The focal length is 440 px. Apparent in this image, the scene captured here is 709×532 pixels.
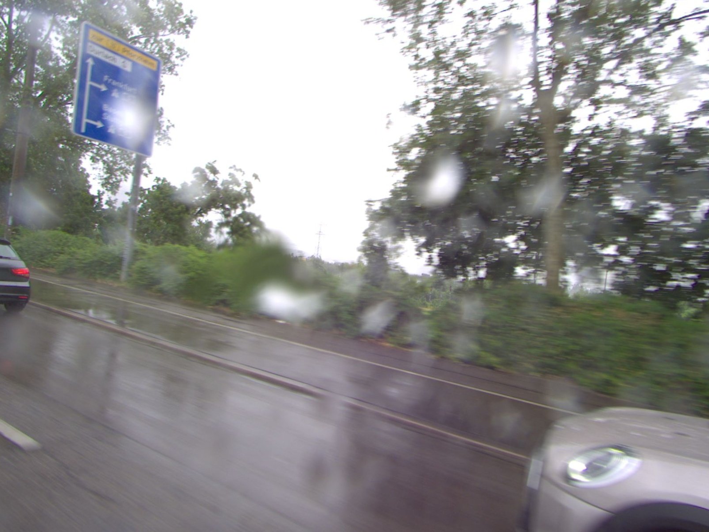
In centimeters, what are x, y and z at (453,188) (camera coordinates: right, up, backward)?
(242, 182, -1069)

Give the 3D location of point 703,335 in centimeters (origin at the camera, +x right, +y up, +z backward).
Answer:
(600, -115, -746)

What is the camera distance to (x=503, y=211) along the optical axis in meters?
10.7

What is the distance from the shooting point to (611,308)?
8.41m

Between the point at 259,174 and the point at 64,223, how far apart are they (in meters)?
11.4

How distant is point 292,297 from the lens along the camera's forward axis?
1185 centimetres

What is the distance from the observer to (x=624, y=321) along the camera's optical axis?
8112mm

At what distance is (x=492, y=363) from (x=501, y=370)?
0.25m

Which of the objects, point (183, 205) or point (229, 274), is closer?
point (229, 274)

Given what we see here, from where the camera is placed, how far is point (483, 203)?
1124 cm

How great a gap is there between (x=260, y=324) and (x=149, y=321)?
5.40m

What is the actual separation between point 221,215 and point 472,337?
799 inches

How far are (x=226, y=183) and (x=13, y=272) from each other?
17.8 meters

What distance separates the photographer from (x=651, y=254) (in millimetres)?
10521

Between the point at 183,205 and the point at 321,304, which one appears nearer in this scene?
the point at 321,304

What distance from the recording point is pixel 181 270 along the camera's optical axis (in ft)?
44.5

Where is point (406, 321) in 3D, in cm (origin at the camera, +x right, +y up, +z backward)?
(128, -132, -1071)

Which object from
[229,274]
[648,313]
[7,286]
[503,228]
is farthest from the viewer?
[229,274]

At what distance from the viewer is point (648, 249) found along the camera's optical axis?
10130 millimetres

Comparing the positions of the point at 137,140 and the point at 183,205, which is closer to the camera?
the point at 137,140

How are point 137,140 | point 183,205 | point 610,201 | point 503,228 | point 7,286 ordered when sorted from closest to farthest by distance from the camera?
point 7,286 < point 610,201 < point 503,228 < point 137,140 < point 183,205

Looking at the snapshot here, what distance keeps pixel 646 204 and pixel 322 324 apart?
24.3 feet

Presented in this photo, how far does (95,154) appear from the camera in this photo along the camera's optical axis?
2418cm
